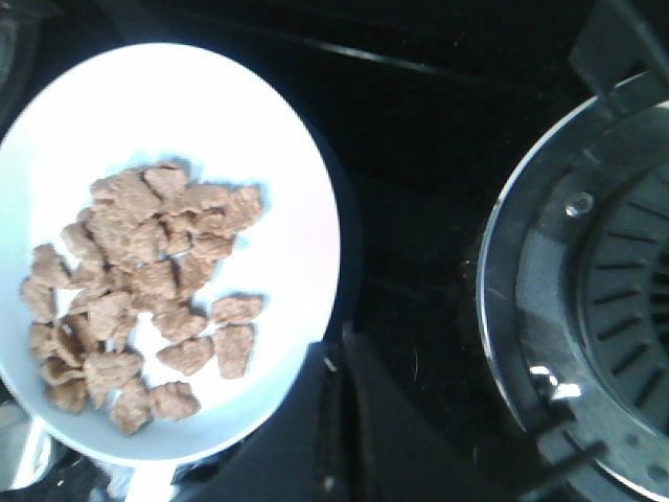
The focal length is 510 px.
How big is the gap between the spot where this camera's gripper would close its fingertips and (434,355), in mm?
108

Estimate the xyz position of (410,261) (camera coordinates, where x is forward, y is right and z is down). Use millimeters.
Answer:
(221, 34, 10)

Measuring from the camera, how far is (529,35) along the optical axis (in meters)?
0.218

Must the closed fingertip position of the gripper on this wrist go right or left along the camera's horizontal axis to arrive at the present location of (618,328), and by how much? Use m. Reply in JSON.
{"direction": "right", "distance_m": 0.091}

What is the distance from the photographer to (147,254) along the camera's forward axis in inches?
9.34

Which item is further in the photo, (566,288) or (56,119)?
(56,119)

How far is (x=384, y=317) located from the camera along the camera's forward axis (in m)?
0.222

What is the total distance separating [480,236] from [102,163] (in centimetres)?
18.6

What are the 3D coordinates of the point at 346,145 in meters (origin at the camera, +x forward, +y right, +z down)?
(0.232, 0.007, -0.042)

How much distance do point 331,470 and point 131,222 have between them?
200 mm

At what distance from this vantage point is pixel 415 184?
224 mm

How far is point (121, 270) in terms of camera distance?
244 millimetres

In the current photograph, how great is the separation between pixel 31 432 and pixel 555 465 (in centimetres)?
22.2

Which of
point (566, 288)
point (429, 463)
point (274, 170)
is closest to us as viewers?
point (429, 463)

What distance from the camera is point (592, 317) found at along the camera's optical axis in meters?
0.172

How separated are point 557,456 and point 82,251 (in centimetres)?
22.4

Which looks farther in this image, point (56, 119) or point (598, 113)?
point (56, 119)

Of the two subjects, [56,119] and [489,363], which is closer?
[489,363]

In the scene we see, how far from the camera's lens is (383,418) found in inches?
3.16

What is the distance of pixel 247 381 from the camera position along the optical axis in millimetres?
227

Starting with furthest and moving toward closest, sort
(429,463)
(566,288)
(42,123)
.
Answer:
(42,123), (566,288), (429,463)

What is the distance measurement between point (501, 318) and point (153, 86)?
0.190 meters

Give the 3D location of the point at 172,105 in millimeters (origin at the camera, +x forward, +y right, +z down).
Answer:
(249, -76, -64)

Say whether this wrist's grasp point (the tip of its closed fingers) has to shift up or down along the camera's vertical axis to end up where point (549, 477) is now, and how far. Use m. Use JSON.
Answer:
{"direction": "down", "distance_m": 0.035}

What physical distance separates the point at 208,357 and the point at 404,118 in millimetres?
138

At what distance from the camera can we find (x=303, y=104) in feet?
0.784

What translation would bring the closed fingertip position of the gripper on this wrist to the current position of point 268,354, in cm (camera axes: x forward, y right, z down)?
(10.9, -3.1, 1.8)
